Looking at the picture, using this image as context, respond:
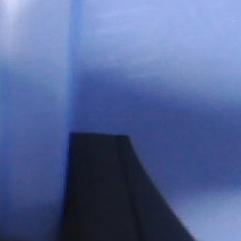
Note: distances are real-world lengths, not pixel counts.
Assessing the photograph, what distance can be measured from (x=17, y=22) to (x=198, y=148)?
0.07 meters

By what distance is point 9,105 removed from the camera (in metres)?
0.09

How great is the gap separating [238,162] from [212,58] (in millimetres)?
28

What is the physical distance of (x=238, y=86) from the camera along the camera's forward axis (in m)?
0.13

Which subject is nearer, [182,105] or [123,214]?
[123,214]

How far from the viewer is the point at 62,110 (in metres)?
0.09

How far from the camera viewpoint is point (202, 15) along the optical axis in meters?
0.12

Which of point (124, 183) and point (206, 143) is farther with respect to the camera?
point (206, 143)

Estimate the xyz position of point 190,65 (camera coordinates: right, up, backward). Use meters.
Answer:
(0.015, 0.013, -0.130)

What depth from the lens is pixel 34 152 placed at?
91 mm

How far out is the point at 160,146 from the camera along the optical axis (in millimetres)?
139

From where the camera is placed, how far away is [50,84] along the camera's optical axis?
9.2cm

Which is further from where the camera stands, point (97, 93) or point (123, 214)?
point (97, 93)

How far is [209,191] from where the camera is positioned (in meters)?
0.15

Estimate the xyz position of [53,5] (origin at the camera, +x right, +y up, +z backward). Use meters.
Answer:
(-0.010, 0.018, -0.086)

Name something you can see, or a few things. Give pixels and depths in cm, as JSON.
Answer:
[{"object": "blue tray", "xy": [215, 31], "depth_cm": 12.7}]
